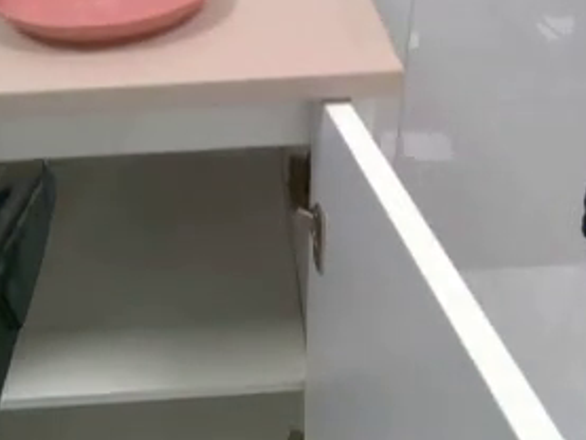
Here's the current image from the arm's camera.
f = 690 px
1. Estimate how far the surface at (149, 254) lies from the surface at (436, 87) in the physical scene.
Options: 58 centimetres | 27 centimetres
58 centimetres
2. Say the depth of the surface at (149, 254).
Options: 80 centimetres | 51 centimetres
80 centimetres
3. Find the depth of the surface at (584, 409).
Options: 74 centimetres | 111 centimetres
111 centimetres
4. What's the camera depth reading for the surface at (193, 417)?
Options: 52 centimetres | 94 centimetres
94 centimetres
